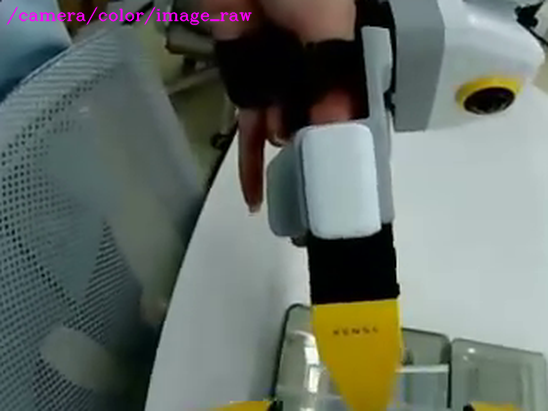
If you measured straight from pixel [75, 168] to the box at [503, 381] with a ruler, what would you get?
13.6 inches
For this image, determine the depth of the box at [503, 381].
8.2 inches
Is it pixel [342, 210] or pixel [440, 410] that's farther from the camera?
pixel [440, 410]
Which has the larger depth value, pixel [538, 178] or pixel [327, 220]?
pixel [538, 178]
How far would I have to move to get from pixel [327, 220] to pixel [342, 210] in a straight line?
0.2 inches
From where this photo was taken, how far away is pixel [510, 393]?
8.0 inches
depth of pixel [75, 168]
7.7 inches
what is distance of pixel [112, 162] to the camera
8.7 inches
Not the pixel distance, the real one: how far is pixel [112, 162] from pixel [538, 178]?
20.6 inches
